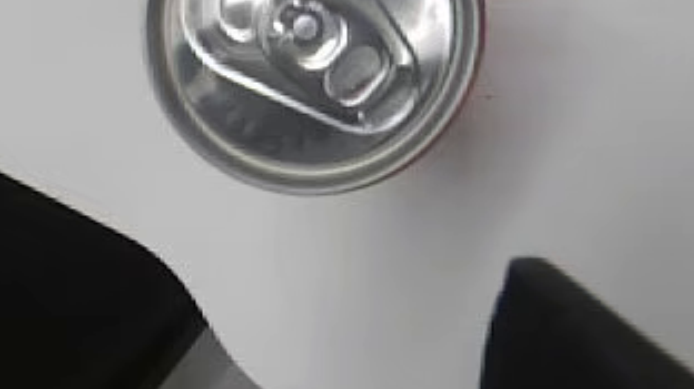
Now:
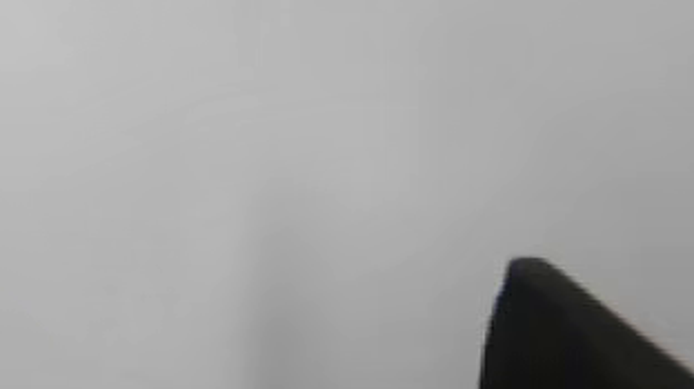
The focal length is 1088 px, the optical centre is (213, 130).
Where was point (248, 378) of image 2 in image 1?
out of view
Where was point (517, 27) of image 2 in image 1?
out of view
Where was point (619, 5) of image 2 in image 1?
out of view
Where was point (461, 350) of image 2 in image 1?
out of view
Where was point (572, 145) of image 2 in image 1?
out of view
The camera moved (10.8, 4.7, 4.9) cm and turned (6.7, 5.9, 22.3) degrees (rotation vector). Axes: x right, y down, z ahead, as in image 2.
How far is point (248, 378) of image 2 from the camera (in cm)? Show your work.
Match in image 1: out of view, so can't triangulate
Depth by eye ≈ 26.6 cm
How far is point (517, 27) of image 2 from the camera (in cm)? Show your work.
Match in image 1: out of view, so can't triangulate
Depth by eye ≈ 25.6 cm
